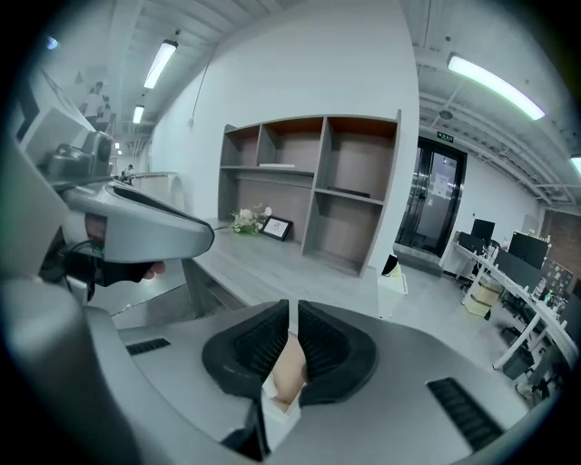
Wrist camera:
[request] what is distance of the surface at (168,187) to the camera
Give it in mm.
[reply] Around 1530 millimeters.
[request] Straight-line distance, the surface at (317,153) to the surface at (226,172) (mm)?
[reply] Somewhere around 563 millimeters.
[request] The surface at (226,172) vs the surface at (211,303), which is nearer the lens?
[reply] The surface at (226,172) is in front.
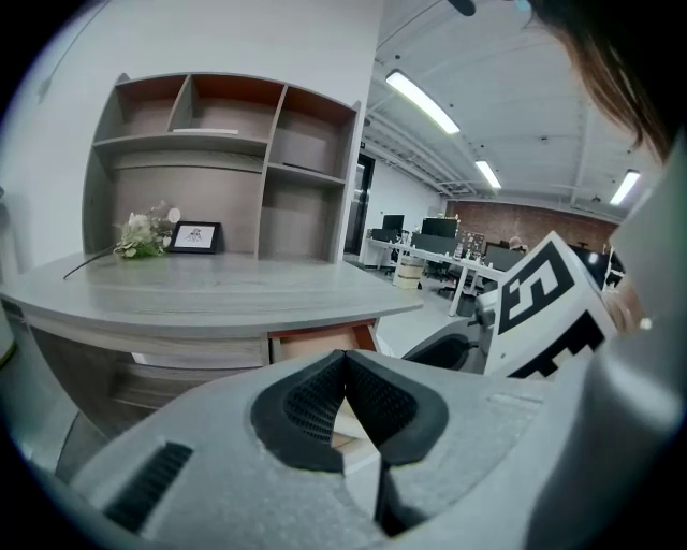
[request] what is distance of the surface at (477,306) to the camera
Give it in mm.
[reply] Around 117 millimeters.
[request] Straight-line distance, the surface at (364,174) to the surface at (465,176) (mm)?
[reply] Somewhere around 2740 millimeters.
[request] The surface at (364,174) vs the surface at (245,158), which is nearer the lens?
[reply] The surface at (245,158) is in front.
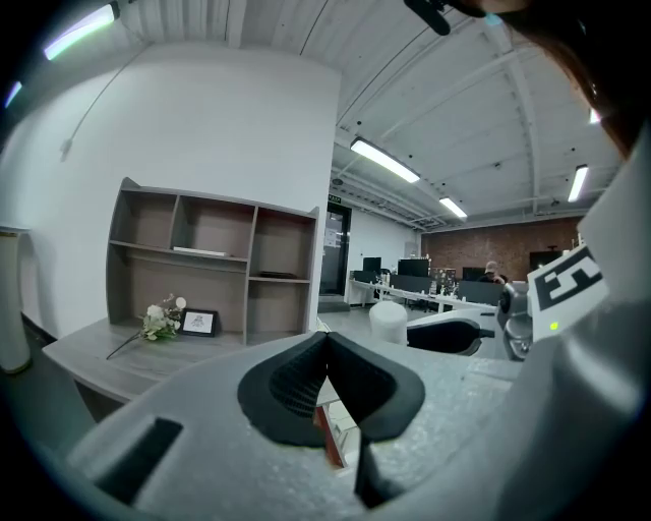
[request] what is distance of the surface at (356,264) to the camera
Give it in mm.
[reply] Around 4227 millimeters.
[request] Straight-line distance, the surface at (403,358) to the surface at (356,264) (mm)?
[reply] Somewhere around 4240 millimeters.
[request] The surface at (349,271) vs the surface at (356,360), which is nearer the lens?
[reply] The surface at (356,360) is in front.
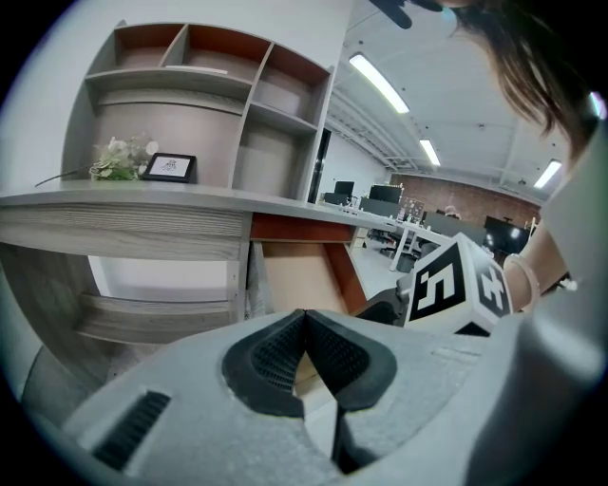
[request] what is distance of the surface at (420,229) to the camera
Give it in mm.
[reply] Around 1696 millimeters.
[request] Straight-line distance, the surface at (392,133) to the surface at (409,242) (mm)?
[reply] Somewhere around 2749 millimeters.
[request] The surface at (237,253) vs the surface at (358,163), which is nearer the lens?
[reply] The surface at (237,253) is in front.
